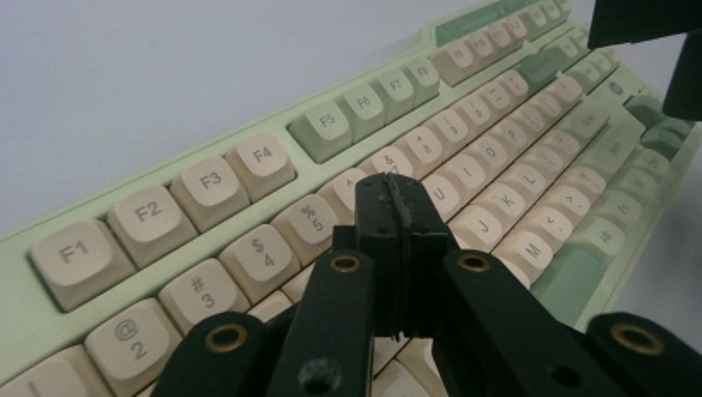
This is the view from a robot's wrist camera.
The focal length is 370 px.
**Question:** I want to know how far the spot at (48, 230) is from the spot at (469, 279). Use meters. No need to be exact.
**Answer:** 0.11

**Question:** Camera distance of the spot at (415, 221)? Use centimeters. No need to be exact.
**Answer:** 8

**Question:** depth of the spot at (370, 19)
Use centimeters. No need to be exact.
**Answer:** 24

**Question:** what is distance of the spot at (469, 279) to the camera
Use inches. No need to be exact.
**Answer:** 3

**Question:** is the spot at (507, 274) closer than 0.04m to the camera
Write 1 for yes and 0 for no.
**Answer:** 0

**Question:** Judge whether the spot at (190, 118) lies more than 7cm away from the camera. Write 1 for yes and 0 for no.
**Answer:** 1

